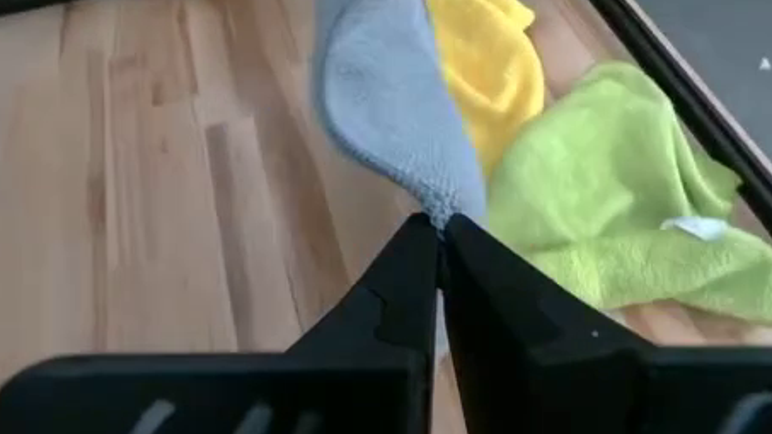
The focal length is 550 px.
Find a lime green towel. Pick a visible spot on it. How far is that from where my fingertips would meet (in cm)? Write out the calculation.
Where the fingertips would meet: pixel (446, 238), depth ≈ 10.9 cm
Lime green towel: pixel (602, 177), depth ≈ 44.0 cm
Forward = object depth - fingertip depth = 44.0 - 10.9 = 33.1 cm
Right of the fingertips ≈ 15.7 cm
Down from the fingertips ≈ 0.8 cm
Straight-line distance = √(forward² + right² + down²) = √(33.1² + 15.7² + 0.8²) = 36.6 cm
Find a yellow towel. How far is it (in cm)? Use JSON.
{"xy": [491, 65], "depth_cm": 48.6}
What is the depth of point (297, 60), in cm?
54.0
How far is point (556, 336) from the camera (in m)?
0.061
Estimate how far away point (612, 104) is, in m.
0.464
